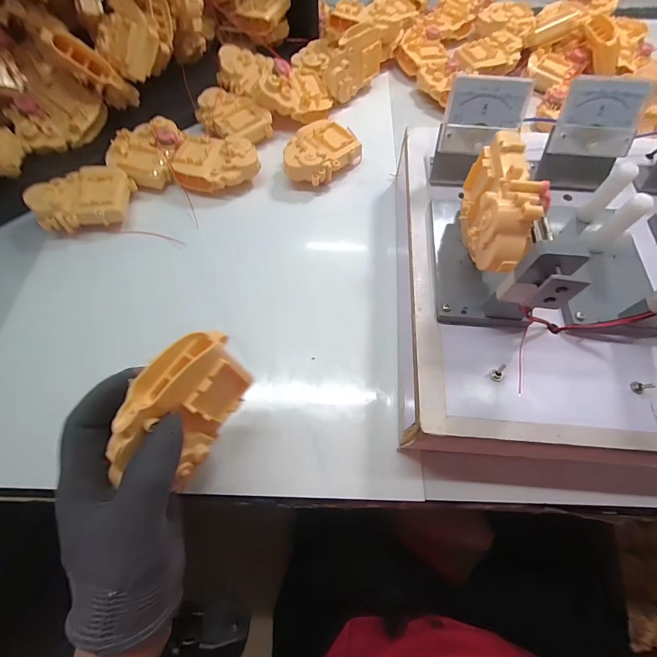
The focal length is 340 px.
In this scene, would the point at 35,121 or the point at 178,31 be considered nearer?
the point at 35,121

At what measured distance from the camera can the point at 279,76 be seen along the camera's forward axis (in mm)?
418

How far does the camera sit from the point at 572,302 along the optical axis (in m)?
0.25

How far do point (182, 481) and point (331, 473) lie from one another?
0.12 m

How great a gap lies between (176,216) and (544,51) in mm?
569

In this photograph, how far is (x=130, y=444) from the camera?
0.596 ft

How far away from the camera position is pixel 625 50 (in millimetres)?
491

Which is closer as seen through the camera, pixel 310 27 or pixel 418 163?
pixel 418 163

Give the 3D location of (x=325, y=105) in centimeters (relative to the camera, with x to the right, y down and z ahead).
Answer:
(-0.4, -29.8, 45.1)

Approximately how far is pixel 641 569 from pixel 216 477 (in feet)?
3.28

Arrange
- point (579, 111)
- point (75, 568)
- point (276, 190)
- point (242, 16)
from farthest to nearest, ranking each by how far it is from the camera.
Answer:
point (242, 16) > point (276, 190) > point (579, 111) > point (75, 568)

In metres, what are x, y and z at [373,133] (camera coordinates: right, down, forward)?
(0.061, -0.266, 0.461)

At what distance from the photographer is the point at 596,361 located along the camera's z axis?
244 millimetres

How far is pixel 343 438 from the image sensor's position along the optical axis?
28.7 cm

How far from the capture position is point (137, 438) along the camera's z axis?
183 millimetres

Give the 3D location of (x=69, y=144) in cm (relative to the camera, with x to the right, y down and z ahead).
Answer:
(-30.7, -21.8, 40.0)

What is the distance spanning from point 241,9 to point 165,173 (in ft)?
0.88

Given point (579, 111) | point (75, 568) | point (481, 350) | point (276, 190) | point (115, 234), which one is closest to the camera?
point (75, 568)

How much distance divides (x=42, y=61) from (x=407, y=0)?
0.56m

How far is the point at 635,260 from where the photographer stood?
0.898ft

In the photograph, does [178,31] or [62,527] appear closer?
[62,527]

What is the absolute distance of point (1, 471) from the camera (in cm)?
34.3

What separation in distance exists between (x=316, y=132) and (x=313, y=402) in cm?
32.3
